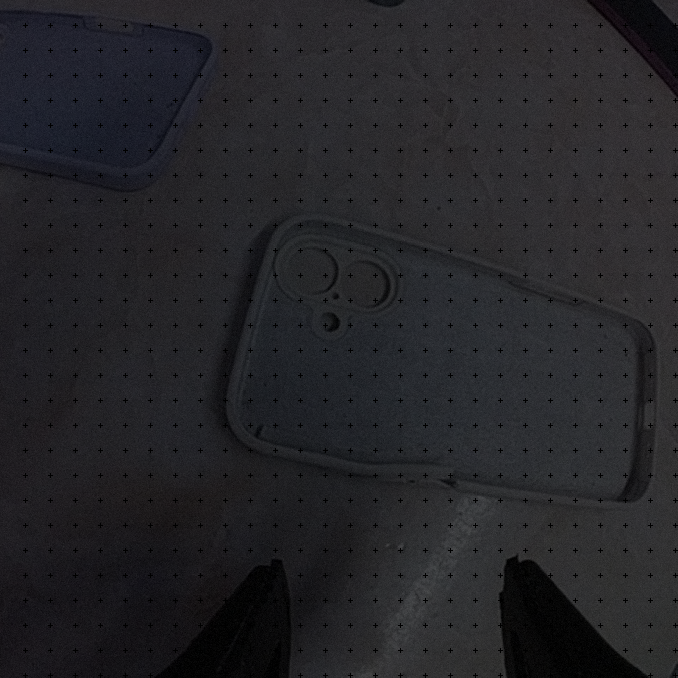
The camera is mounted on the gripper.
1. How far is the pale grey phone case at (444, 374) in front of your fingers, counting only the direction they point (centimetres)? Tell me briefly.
8 centimetres forward.
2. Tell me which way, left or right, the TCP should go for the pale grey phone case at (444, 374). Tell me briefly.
Should be right.
